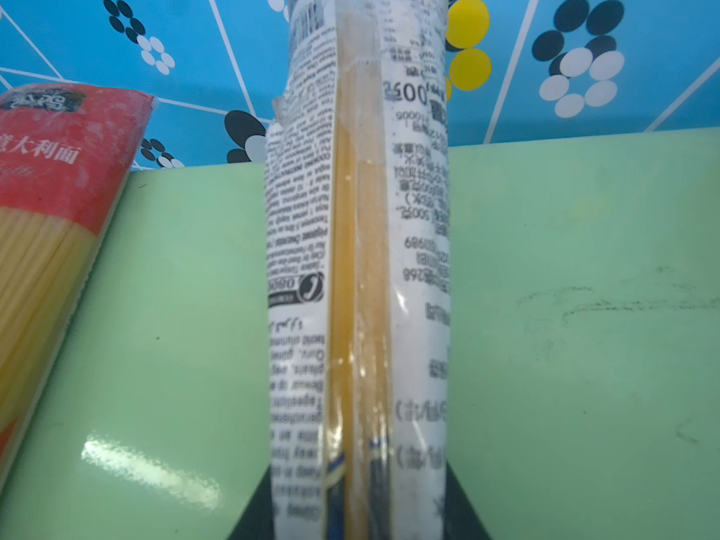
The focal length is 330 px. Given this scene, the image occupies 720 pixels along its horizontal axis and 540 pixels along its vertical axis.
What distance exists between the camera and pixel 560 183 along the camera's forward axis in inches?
6.96

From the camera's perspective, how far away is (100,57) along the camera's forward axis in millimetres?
340

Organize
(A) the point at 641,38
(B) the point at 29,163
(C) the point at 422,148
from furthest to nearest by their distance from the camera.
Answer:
1. (A) the point at 641,38
2. (B) the point at 29,163
3. (C) the point at 422,148

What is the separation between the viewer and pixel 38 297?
0.413ft

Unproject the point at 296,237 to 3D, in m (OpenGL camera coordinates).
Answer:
(-0.015, 0.007, -0.078)

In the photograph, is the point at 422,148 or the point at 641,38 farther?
the point at 641,38

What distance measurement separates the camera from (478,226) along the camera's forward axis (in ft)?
0.545

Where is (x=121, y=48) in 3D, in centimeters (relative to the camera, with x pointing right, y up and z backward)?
(-24.9, 21.5, -32.7)

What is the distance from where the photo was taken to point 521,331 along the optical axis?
140 mm

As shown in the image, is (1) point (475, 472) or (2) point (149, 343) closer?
(1) point (475, 472)

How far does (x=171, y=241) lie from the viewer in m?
0.165

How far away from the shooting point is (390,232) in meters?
0.074

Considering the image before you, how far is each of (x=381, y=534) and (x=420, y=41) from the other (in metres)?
0.105

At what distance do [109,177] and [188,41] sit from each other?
0.722 ft

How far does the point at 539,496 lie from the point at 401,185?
0.106m

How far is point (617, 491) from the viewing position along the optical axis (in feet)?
0.372

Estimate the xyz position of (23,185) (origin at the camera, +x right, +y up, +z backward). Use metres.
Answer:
(-0.151, 0.035, -0.140)

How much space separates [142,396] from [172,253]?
0.064m

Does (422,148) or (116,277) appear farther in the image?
(116,277)

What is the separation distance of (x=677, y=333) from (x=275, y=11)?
1.078 feet

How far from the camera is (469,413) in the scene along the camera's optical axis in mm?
127

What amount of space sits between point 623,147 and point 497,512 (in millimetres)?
184

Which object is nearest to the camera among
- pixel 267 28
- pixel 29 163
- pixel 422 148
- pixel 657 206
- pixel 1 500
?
pixel 422 148
